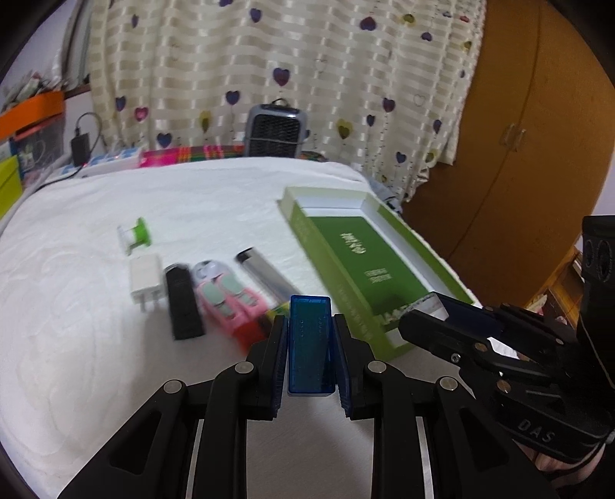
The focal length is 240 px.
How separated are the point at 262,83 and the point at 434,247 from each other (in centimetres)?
96.2

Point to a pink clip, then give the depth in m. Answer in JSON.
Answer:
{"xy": [228, 297], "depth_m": 0.181}

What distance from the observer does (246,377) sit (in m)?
0.072

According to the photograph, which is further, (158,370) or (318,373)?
(158,370)

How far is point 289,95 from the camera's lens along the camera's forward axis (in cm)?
62.5

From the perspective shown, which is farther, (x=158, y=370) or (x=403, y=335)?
(x=158, y=370)

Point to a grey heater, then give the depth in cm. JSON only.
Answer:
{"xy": [277, 130], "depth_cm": 40.1}

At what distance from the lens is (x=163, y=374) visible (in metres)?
0.135

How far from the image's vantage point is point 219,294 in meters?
0.177

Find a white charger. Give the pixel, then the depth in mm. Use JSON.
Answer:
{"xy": [146, 278], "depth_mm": 172}

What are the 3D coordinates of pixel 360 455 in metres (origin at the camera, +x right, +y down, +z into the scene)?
(0.038, 0.139, 0.123)

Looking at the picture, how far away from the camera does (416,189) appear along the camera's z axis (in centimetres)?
101.2

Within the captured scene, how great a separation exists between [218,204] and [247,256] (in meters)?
0.119

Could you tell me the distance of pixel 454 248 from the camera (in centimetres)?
87.9

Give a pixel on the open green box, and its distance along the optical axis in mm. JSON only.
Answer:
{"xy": [368, 264], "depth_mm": 279}

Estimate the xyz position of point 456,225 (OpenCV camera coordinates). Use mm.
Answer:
(637, -148, 853)

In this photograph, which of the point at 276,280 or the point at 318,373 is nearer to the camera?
the point at 318,373

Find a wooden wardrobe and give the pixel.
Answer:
(530, 134)

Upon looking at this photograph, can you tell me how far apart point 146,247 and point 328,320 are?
217mm

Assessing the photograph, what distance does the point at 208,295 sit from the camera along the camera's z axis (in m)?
0.174

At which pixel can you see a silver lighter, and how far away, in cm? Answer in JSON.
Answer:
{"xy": [265, 272], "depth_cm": 22.1}

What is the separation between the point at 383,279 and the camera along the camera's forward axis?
10.44 inches

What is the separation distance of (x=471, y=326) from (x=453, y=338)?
40mm
